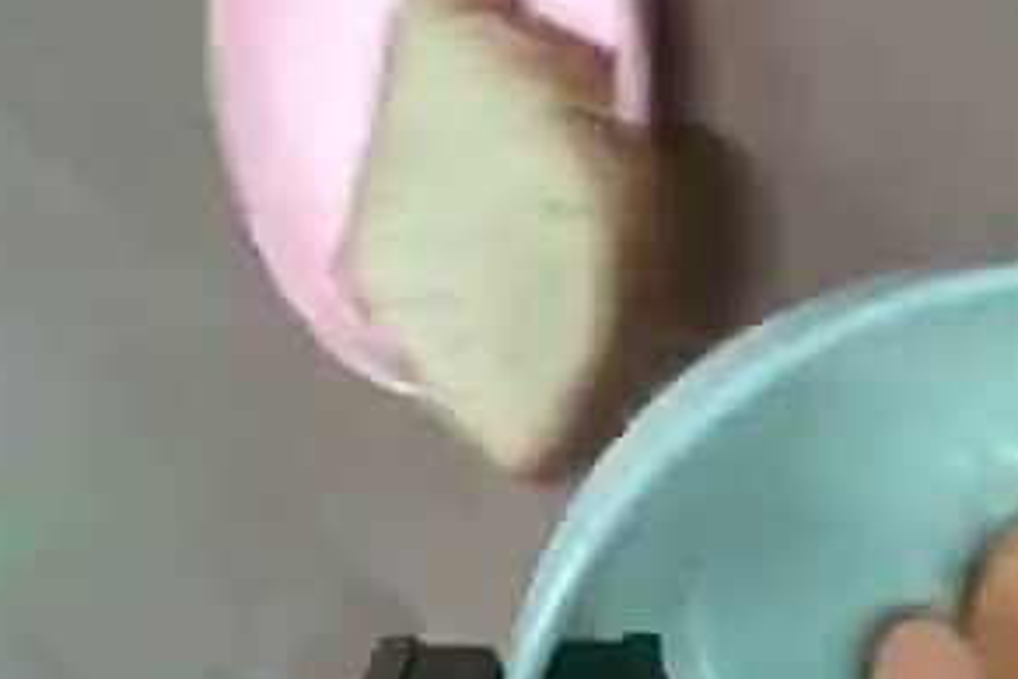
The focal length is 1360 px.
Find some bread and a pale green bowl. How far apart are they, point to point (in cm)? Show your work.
Bread: pixel (491, 232), depth ≈ 35.5 cm
Pale green bowl: pixel (816, 477), depth ≈ 17.3 cm
Offset across the image ≈ 6.8 cm
Depth offset = 35.5 - 17.3 = 18.2 cm
Distance = √(offset across the image² + depth offset²) = √(6.8² + 18.2²) = 19.4 cm
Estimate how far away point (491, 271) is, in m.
0.355
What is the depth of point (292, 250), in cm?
46.6
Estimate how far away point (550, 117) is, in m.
0.331
